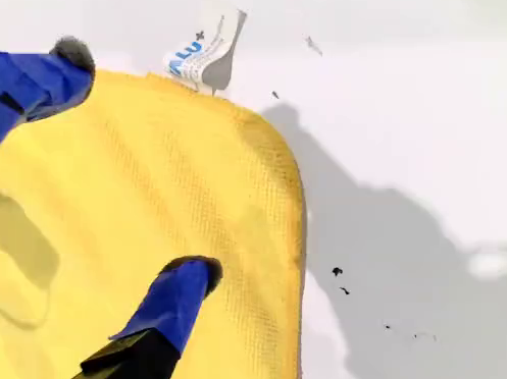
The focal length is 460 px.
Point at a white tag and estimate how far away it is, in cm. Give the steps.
Location: (199, 62)
Edge pixels: (193, 86), (214, 4)
Span in the image = sqrt((214 - 193)^2 + (86 - 4)^2) = 85 px
Real span ≈ 3.2 cm
Distance from the camera = focal length * real span / span in the image = 460 * 3.2 / 85 = 17.3 cm
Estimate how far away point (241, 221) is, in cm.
18.9
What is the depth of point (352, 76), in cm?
16.0
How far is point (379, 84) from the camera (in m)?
0.156
